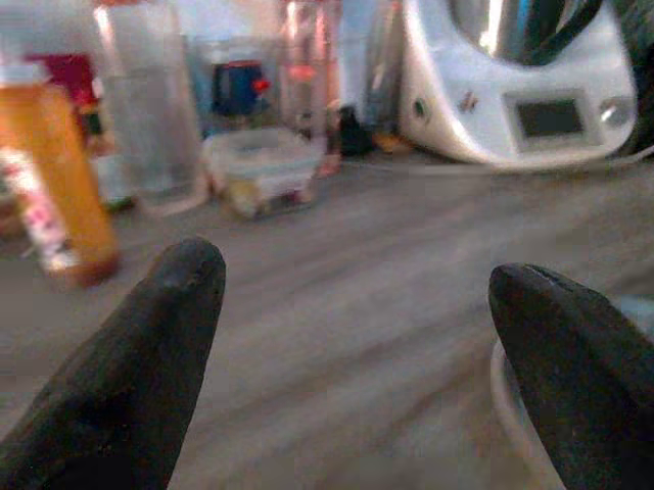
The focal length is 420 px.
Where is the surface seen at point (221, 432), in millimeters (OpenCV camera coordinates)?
(-55, 95, 207)

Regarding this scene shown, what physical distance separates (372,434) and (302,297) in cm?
12.0

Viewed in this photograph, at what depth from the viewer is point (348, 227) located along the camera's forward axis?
397 mm

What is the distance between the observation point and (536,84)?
0.508 metres

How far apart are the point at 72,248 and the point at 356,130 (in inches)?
15.88

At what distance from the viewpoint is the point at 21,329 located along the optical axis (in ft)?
0.916

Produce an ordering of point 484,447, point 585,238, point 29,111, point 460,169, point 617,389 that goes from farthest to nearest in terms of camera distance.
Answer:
point 460,169
point 585,238
point 29,111
point 484,447
point 617,389

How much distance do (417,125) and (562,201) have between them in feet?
0.706

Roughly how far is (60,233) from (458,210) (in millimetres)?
346

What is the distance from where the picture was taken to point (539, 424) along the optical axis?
0.080 metres

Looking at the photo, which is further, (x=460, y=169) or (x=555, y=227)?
(x=460, y=169)

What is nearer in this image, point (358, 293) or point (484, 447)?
point (484, 447)

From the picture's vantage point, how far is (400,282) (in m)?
0.316

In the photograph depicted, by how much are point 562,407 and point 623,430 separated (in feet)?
0.043

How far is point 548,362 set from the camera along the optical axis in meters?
0.078

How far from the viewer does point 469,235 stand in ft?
1.240

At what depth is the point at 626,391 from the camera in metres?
0.060

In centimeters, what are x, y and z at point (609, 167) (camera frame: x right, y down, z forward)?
(35.0, -9.6, 51.9)

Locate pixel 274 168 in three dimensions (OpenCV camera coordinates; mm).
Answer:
(-53, -70, 389)

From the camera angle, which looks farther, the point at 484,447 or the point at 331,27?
the point at 331,27

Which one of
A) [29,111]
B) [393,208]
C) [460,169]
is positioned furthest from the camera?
[460,169]

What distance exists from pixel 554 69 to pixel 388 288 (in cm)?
40.4

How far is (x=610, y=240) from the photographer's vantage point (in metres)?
0.363
